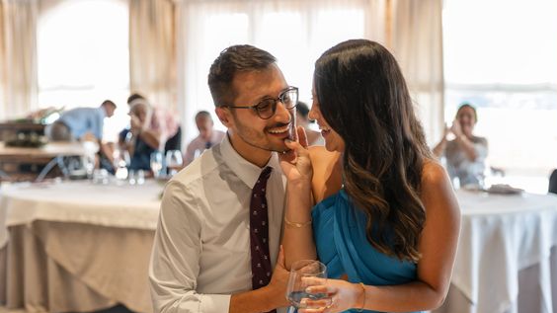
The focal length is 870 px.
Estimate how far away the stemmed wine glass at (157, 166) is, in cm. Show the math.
Edges: (157, 150), (156, 178)
Physical size ≈ 20.0 cm
Size in pixels = √((157 - 156)² + (178 - 150)²) = 28 px
Distance = focal length × physical size / size in pixels = 870 × 20.0 / 28 = 621.4 cm
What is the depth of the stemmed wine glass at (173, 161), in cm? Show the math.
Edges: (173, 150), (173, 175)
Physical size ≈ 16.9 cm
Size in pixels = 175 - 150 = 25 px
Distance = focal length × physical size / size in pixels = 870 × 16.9 / 25 = 588.1 cm
